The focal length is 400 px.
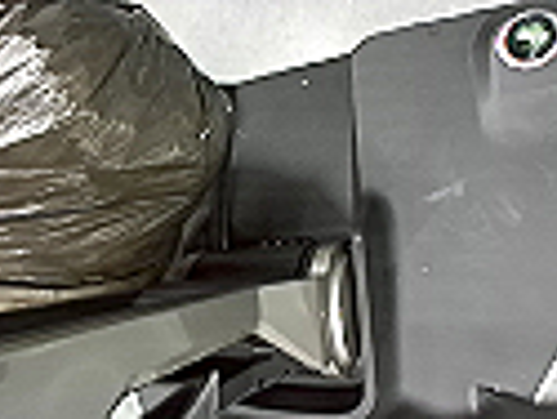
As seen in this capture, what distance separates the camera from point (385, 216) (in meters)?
0.405

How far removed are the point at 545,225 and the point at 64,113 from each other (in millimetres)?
389

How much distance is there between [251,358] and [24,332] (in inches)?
7.65

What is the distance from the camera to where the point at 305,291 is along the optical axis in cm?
31.2

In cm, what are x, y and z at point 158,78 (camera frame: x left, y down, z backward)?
(8.8, -9.7, -29.8)

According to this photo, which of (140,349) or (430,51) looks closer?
(140,349)

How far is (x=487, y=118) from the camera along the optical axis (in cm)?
38.5

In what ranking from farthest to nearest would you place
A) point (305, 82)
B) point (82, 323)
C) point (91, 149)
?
point (305, 82) → point (91, 149) → point (82, 323)

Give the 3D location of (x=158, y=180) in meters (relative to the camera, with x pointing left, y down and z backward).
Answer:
(0.090, -0.022, -0.306)

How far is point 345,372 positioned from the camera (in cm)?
36.2

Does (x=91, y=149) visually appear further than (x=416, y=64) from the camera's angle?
No

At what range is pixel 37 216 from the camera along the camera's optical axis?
254 millimetres

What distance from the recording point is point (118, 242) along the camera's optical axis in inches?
11.47

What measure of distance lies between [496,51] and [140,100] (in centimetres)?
32.8

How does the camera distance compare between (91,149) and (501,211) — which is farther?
(501,211)

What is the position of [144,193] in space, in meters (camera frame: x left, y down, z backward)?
(0.098, -0.012, -0.300)

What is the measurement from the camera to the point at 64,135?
0.250 metres

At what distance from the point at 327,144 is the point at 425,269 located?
0.189m

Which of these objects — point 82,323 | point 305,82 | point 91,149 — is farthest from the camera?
point 305,82

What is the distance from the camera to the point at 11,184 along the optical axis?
244mm

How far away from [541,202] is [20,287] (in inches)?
16.31

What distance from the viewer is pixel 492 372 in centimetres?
35.3

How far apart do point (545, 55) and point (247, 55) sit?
0.570 meters
